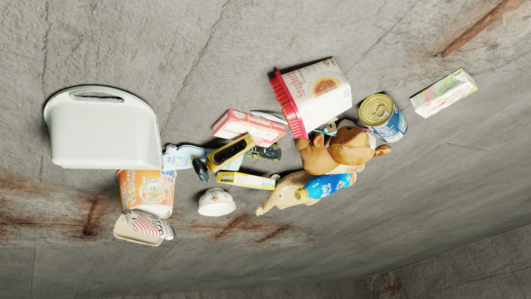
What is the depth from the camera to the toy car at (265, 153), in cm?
92.9
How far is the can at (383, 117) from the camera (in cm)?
84.5
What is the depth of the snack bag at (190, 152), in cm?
92.4
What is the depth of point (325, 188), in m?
1.02
